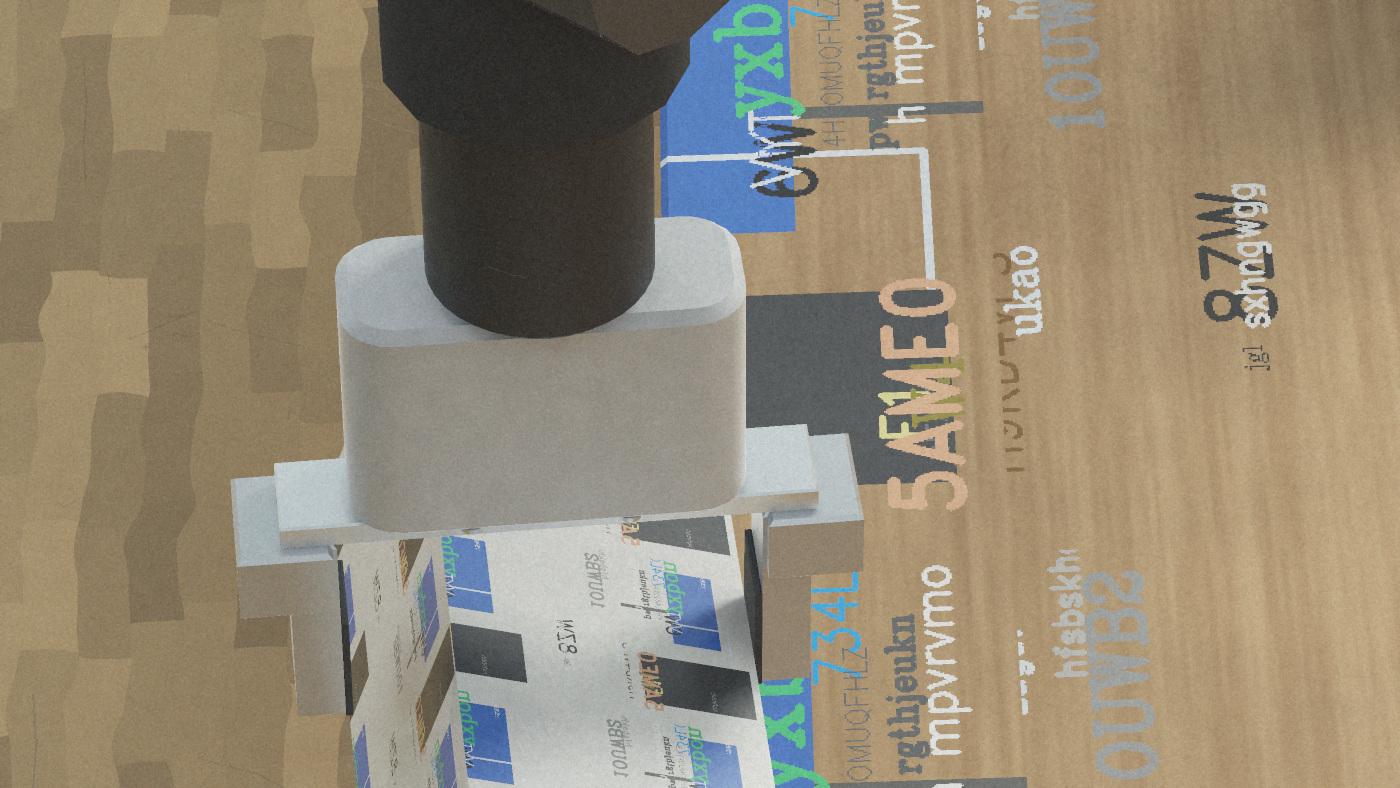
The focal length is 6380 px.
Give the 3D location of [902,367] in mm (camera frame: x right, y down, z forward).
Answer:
(52, -7, 1647)

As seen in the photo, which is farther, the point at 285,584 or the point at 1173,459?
the point at 1173,459

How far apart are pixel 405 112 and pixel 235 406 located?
180 mm

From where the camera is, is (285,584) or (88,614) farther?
(88,614)

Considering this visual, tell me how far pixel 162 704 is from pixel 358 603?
98.7cm

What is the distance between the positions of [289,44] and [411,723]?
1.321 metres

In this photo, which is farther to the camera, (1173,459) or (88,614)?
(88,614)

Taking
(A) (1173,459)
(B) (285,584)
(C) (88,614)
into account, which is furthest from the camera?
(C) (88,614)

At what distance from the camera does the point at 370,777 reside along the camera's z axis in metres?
1.425

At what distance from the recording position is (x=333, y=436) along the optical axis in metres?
2.536

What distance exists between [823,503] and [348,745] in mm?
1061

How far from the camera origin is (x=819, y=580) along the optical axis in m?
1.596

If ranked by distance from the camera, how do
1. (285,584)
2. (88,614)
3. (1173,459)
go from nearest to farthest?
(285,584) → (1173,459) → (88,614)

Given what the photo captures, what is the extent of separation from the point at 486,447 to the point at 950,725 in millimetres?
250

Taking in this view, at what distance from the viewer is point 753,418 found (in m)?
1.636

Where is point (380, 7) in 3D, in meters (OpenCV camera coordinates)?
(-0.064, -0.077, 1.277)

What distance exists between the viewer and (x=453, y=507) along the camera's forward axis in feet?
4.448

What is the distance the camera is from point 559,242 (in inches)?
51.22

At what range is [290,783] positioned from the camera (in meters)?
2.409

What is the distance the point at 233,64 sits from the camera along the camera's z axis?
269.0 cm

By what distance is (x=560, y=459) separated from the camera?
4.428ft

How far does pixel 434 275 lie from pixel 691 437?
0.068m

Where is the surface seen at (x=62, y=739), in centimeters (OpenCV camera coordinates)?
(-24.3, 13.2, 242.9)
